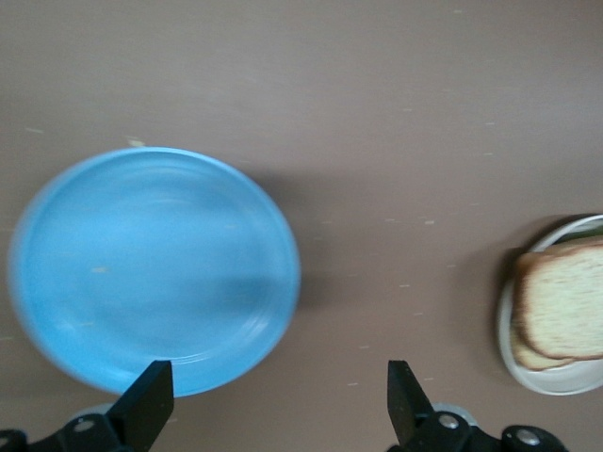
* **the bread at (558, 308) side relative to gripper (left/right):** Right
* **claw tip to the blue plate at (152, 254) distance:** 17.0 cm
* **remaining fingertip advance to the bread at (558, 308):** 16.7 cm
